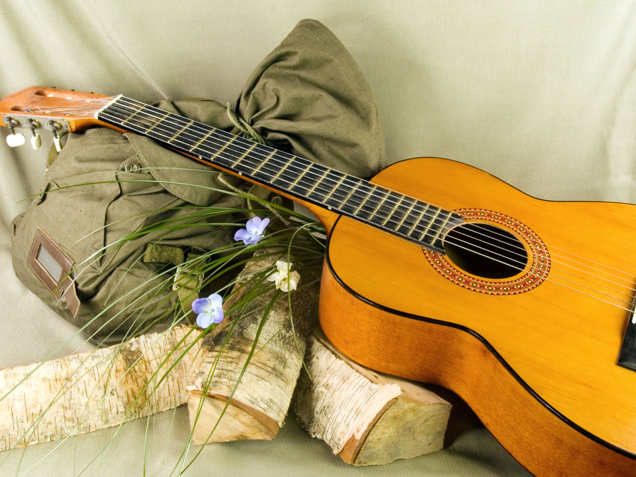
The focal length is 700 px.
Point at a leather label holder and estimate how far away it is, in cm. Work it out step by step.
Position in the image: (54, 270)
Edge pixels: (35, 232), (76, 314)
Size in the image = sqrt((76 - 35)^2 + (314 - 232)^2) = 92 px
Real size ≈ 12.0 cm
Distance = focal length * real size / size in the image = 700 * 12.0 / 92 = 91.3 cm
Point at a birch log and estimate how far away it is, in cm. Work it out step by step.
Position in the image: (259, 374)
Edge pixels: (213, 441), (303, 276)
Size in the image = sqrt((303 - 213)^2 + (441 - 276)^2) = 188 px
Real size ≈ 21.3 cm
Distance = focal length * real size / size in the image = 700 * 21.3 / 188 = 79.3 cm
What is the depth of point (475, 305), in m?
0.746
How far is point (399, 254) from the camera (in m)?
0.790
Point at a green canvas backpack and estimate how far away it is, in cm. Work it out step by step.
Position in the image: (176, 185)
Edge pixels: (31, 289), (359, 71)
Size in the image = sqrt((359 - 31)^2 + (289 - 71)^2) = 394 px
Real size ≈ 51.6 cm
Distance = focal length * real size / size in the image = 700 * 51.6 / 394 = 91.7 cm
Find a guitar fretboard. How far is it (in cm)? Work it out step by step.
Position in the image: (288, 173)
Edge pixels: (107, 107), (446, 231)
Size in the image = sqrt((446 - 107)^2 + (231 - 107)^2) = 361 px
Real size ≈ 44.5 cm
Distance = focal length * real size / size in the image = 700 * 44.5 / 361 = 86.3 cm
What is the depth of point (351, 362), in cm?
82.4
